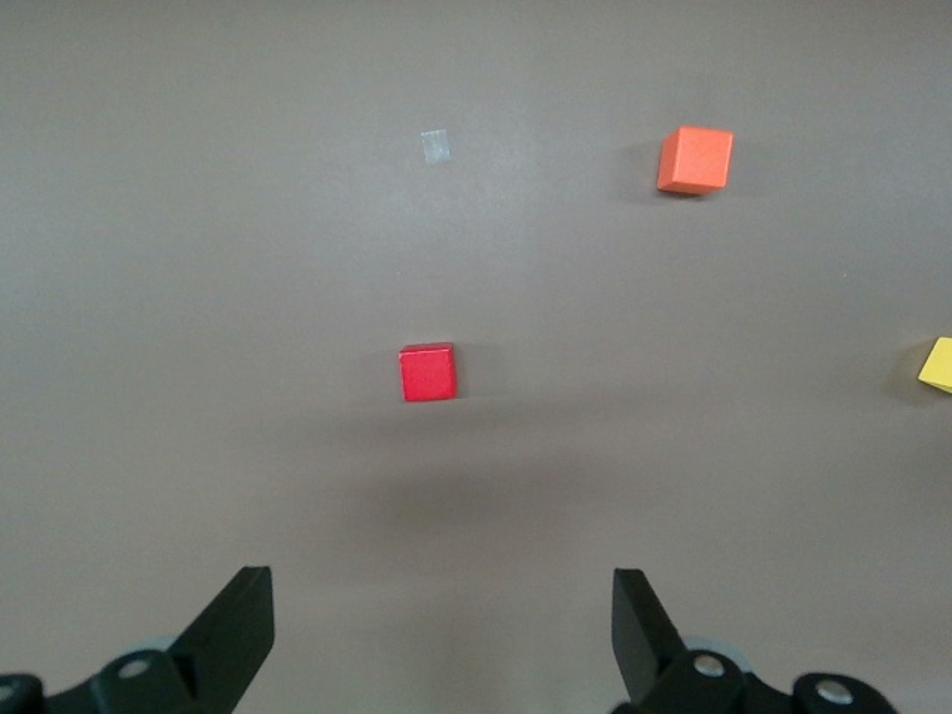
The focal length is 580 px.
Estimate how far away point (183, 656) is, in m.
0.115
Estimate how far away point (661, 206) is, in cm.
56.8
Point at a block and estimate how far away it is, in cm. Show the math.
Pixel: (695, 152)
Opposite edges: (660, 156), (728, 165)
Apparent span = √((728 - 660)² + (165 - 156)²) = 69 px
Actual span ≈ 6.1 cm
Distance = focal length · actual span / apparent span = 580 · 6.1 / 69 = 51.3 cm
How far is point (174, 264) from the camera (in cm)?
57.1
